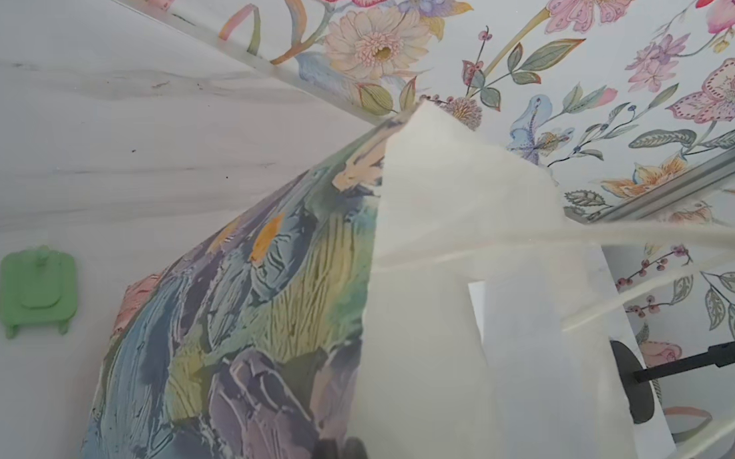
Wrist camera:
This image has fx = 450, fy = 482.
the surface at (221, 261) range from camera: 15.4 cm
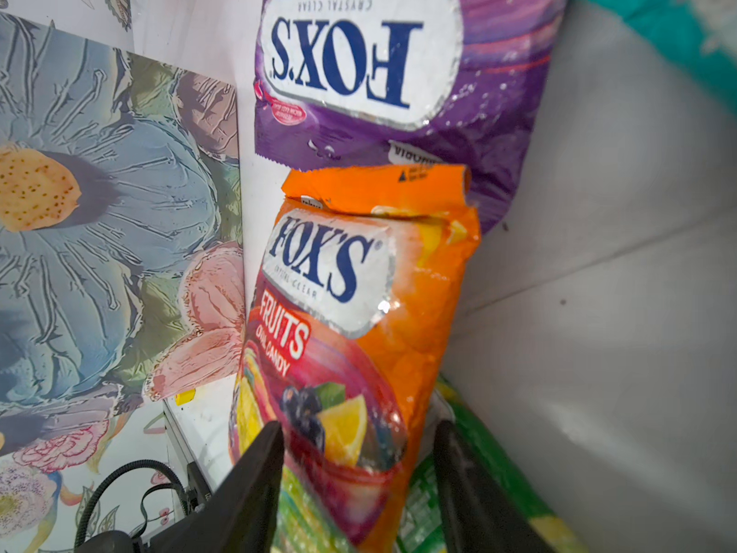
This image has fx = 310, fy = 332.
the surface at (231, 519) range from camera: 6.1 cm
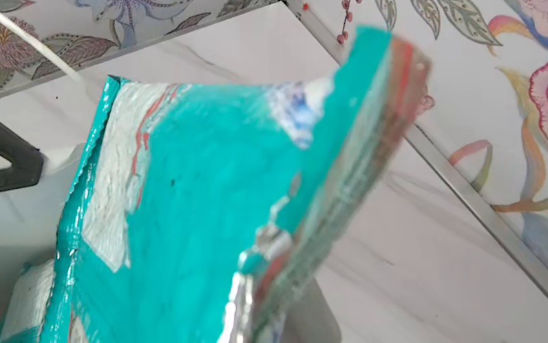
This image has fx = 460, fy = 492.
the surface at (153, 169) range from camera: 10.3 cm
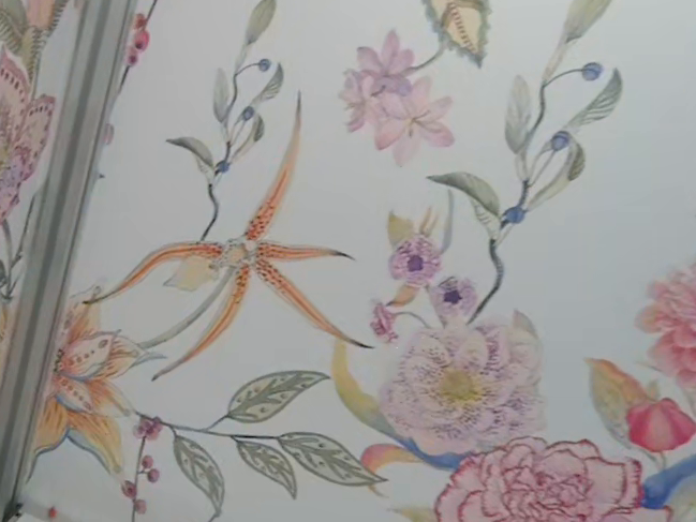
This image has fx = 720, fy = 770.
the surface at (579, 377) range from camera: 64.8 cm
